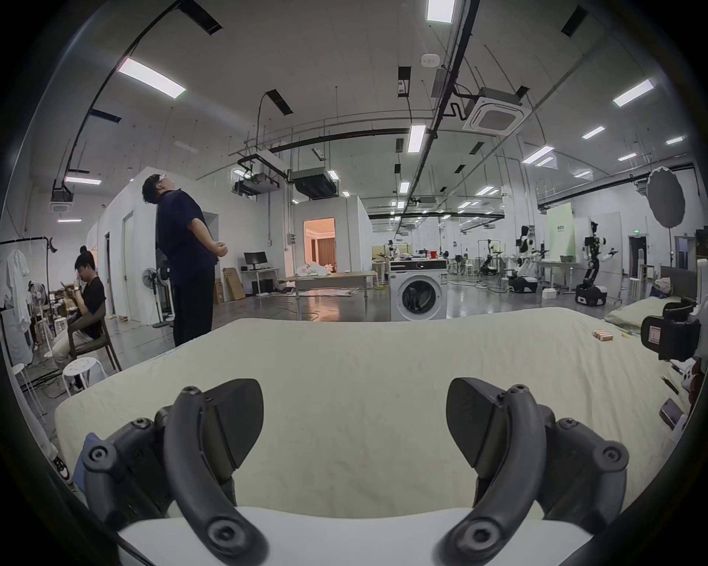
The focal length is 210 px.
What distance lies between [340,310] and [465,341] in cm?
319.8

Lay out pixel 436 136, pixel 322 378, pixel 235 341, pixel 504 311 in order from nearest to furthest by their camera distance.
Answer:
pixel 322 378, pixel 235 341, pixel 504 311, pixel 436 136

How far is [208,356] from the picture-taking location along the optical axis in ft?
2.00

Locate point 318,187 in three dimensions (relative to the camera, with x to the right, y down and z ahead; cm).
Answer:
(-111.7, -294.5, 591.4)

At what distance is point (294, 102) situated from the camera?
411.0cm

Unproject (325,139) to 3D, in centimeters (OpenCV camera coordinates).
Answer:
(-67.1, -329.1, 400.3)

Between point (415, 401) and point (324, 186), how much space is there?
6.47m

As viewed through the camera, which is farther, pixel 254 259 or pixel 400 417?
pixel 254 259

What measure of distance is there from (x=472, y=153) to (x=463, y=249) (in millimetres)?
4155

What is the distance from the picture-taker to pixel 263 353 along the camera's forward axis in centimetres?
67.5

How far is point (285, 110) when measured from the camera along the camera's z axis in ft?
14.30

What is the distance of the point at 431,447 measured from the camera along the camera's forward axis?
26.8 cm

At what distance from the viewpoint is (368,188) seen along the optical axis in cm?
903.7

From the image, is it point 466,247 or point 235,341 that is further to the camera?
point 466,247

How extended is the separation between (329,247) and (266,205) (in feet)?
8.91

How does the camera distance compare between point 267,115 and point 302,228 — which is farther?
point 302,228

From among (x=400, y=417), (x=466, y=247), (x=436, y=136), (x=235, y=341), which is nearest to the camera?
(x=400, y=417)

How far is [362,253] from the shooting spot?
7255 millimetres

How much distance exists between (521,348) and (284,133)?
739.3cm

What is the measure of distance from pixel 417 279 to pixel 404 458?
6.147 ft

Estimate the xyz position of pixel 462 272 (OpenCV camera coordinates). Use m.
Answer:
(4.208, -0.413, 7.486)

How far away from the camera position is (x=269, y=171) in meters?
5.97

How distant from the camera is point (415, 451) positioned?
26.5cm
